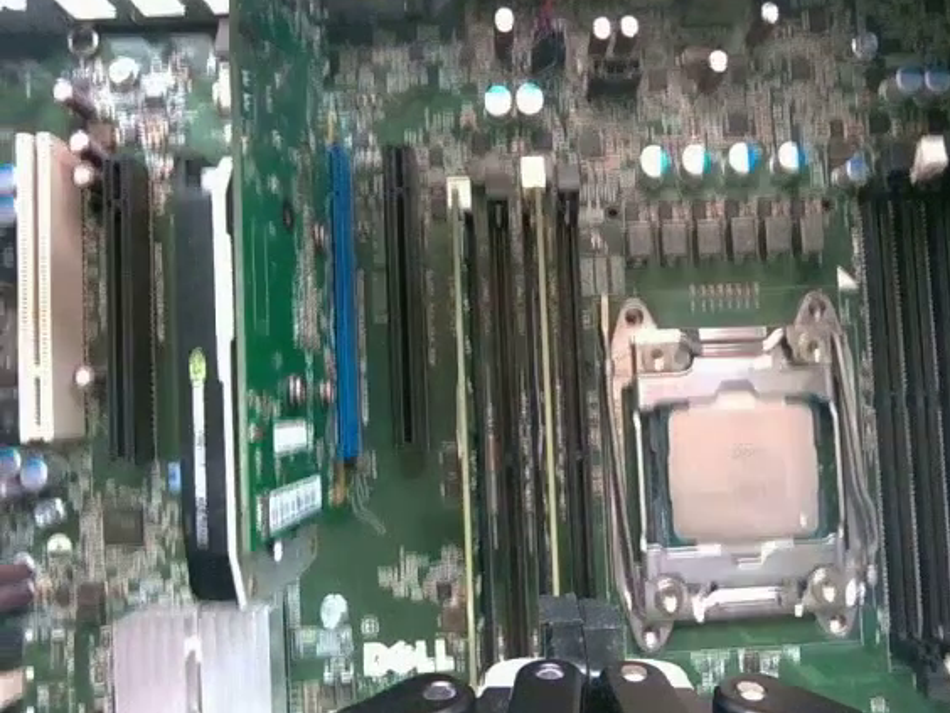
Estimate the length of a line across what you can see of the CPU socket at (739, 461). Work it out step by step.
Actual span ≈ 8.5 cm
Edges: (734, 327), (745, 615)
Span in pixels = sqrt((745 - 734)^2 + (615 - 327)^2) = 288 px
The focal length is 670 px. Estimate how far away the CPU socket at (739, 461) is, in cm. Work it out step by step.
Depth = focal length * actual span / span in pixels = 670 * 8.5 / 288 = 19.8 cm
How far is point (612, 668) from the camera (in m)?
0.123
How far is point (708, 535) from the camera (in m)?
0.193
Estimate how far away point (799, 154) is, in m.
0.198
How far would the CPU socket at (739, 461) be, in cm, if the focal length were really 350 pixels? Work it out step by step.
Depth = focal length * actual span / span in pixels = 350 * 8.5 / 288 = 10.3 cm
